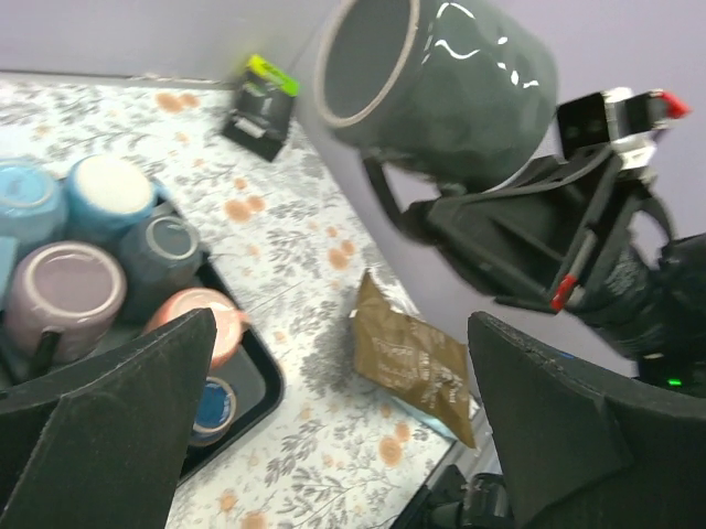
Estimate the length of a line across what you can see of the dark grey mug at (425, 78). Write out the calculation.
True size ≈ 11.6 cm
Opposite edges: (323, 42), (550, 123)
Size in the image = √((550 - 323)² + (123 - 42)²) = 241 px
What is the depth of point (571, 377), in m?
0.087
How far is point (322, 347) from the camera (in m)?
0.611
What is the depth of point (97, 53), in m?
0.586
